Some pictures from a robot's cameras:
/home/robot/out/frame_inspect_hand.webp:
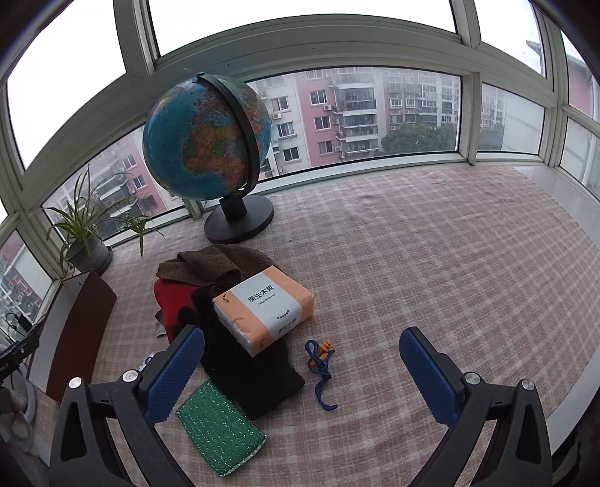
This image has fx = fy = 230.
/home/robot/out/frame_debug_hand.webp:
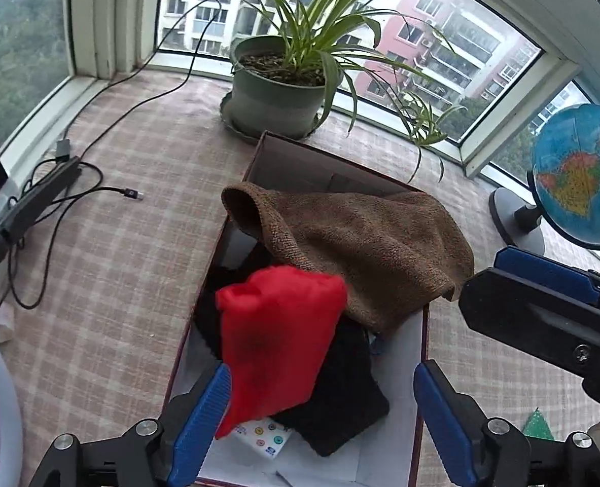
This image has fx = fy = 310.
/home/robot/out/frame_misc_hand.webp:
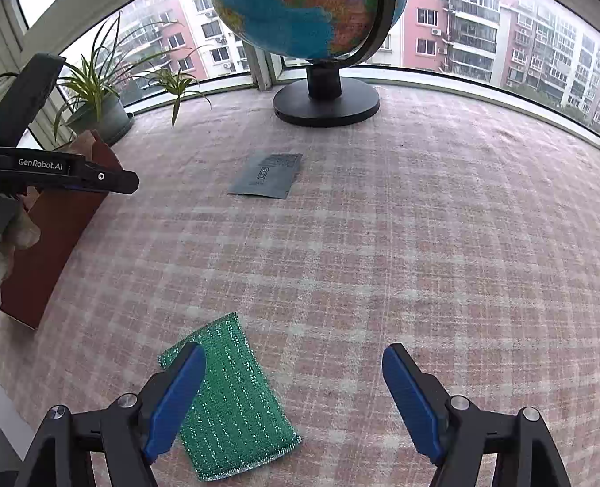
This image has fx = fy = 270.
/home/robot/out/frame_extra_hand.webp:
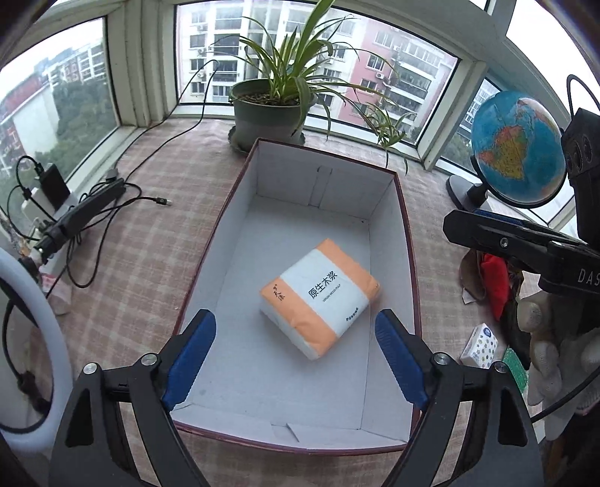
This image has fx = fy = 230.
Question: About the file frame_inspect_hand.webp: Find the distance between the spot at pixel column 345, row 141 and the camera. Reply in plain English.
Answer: Along the camera's viewing axis, the spot at pixel column 345, row 141 is 56.2 centimetres out.

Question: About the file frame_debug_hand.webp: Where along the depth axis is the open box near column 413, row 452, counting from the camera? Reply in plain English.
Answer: The estimated depth of the open box near column 413, row 452 from the camera is 18.0 centimetres.

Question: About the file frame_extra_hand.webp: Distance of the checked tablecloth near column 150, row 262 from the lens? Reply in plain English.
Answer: The estimated depth of the checked tablecloth near column 150, row 262 from the camera is 25.3 centimetres.

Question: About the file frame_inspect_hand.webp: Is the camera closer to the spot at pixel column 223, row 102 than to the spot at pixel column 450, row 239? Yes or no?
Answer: yes

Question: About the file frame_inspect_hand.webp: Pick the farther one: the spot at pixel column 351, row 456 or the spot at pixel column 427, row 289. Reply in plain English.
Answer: Checking the spot at pixel column 351, row 456 against the spot at pixel column 427, row 289, the farther from the camera turns out to be the spot at pixel column 427, row 289.

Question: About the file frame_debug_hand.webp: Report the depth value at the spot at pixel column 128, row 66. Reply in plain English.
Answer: From the lens, the spot at pixel column 128, row 66 is about 42.9 centimetres away.

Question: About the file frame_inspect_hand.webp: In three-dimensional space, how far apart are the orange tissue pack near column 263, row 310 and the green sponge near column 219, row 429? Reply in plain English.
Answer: The real-world distance between the orange tissue pack near column 263, row 310 and the green sponge near column 219, row 429 is approximately 16.1 centimetres.

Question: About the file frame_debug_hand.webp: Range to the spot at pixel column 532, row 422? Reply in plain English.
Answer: The z-distance from the camera to the spot at pixel column 532, row 422 is 30.6 centimetres.

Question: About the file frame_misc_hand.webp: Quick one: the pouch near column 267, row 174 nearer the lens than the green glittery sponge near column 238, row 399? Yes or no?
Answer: no

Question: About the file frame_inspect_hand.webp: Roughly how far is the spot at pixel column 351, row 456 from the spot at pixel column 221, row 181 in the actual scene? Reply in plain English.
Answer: Between the spot at pixel column 351, row 456 and the spot at pixel column 221, row 181, the distance is 41.8 centimetres.

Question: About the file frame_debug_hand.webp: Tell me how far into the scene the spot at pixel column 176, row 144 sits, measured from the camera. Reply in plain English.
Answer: From the lens, the spot at pixel column 176, row 144 is about 38.8 centimetres away.

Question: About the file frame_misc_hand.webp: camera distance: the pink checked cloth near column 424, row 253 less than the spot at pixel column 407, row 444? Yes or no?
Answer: no

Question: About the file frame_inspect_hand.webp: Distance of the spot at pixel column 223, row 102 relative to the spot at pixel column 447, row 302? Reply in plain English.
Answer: The direct distance between the spot at pixel column 447, row 302 and the spot at pixel column 223, row 102 works out to 43.9 centimetres.

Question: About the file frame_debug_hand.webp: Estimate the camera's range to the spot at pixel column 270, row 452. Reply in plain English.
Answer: The distance from the camera to the spot at pixel column 270, row 452 is 21.4 centimetres.

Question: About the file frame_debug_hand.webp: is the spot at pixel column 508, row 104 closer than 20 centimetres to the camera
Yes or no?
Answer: no

